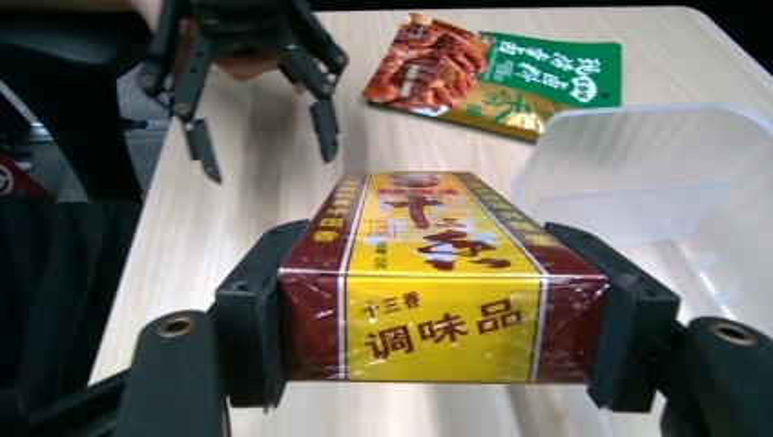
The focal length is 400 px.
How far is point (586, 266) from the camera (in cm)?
7.2
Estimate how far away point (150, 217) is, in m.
0.282
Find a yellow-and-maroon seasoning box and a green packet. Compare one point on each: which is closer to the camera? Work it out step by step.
Yellow-and-maroon seasoning box: pixel (438, 294), depth ≈ 6.7 cm
Green packet: pixel (493, 81), depth ≈ 37.1 cm
Compare the depths: 6.7 < 37.1
Closer to the camera: yellow-and-maroon seasoning box
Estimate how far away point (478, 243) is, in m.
0.083
